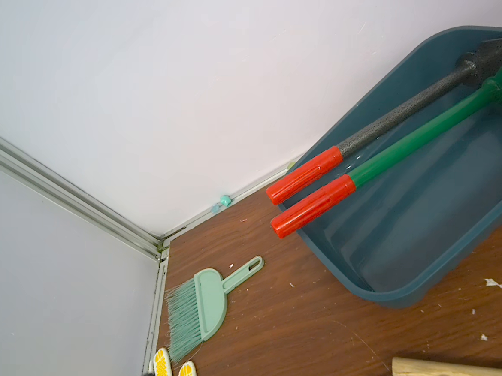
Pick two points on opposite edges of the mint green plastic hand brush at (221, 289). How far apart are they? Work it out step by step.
True size ≈ 18.7 cm
Endpoints: (169, 328), (263, 260)
Apparent size = √((263 - 169)² + (328 - 260)²) = 116 px
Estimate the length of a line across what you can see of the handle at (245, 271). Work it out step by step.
True size ≈ 7.7 cm
Endpoints: (222, 288), (262, 259)
Apparent size = √((262 - 222)² + (288 - 259)²) = 49 px
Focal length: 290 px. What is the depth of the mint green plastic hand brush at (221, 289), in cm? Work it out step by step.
Distance from the camera = focal length × true size / apparent size = 290 × 18.7 / 116 = 46.8 cm
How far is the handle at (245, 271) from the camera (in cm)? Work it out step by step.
Distance from the camera = focal length × true size / apparent size = 290 × 7.7 / 49 = 45.6 cm
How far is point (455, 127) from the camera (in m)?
0.40
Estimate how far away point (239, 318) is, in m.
0.42
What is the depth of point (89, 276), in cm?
50.2
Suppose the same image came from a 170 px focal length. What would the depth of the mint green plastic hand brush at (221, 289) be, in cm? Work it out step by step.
Distance from the camera = focal length × true size / apparent size = 170 × 18.7 / 116 = 27.4 cm
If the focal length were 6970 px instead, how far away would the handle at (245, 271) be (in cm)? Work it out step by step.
Distance from the camera = focal length × true size / apparent size = 6970 × 7.7 / 49 = 1095.3 cm
